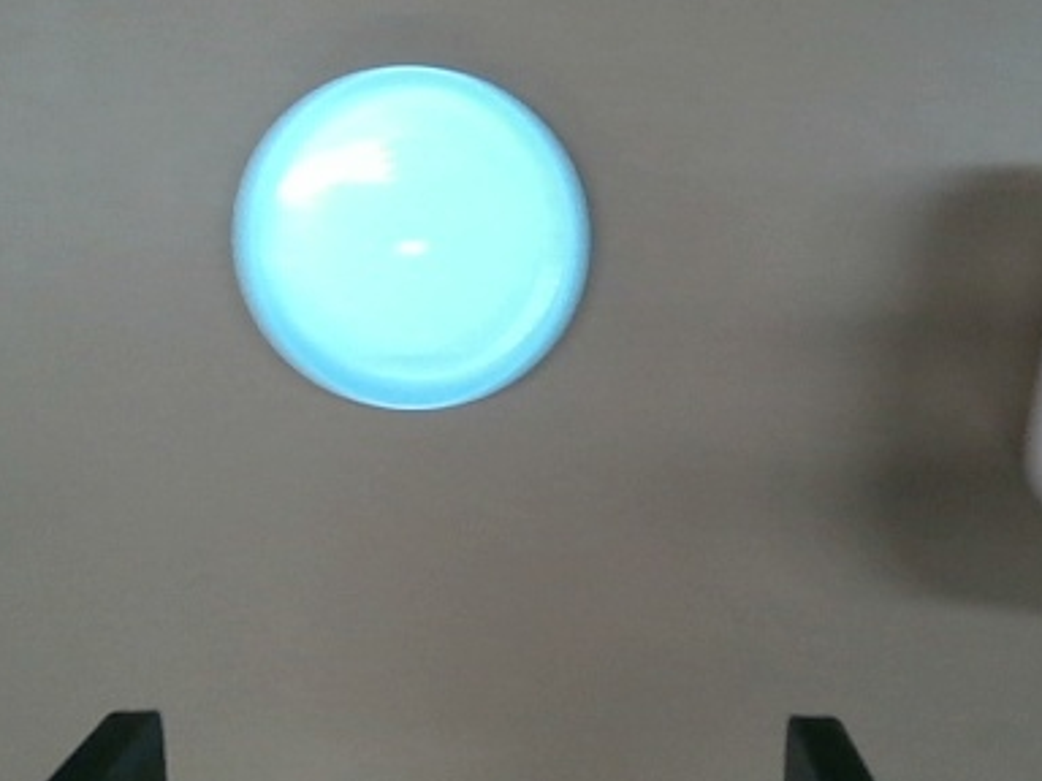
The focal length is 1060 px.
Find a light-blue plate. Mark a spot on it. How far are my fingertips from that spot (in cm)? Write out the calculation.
Where the fingertips would meet: at (474, 775), depth ≈ 16.4 cm
Light-blue plate: at (413, 242), depth ≈ 58.3 cm
Forward = object depth − fingertip depth = 58.3 − 16.4 = 41.9 cm
Right of the fingertips ≈ -6.0 cm
Down from the fingertips ≈ -13.7 cm
Total distance = √(forward² + right² + down²) = √(41.9² + (-6.0)² + (-13.7)²) = 44.5 cm
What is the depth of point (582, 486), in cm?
61.1
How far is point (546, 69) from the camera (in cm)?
57.7
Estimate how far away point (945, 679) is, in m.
0.63
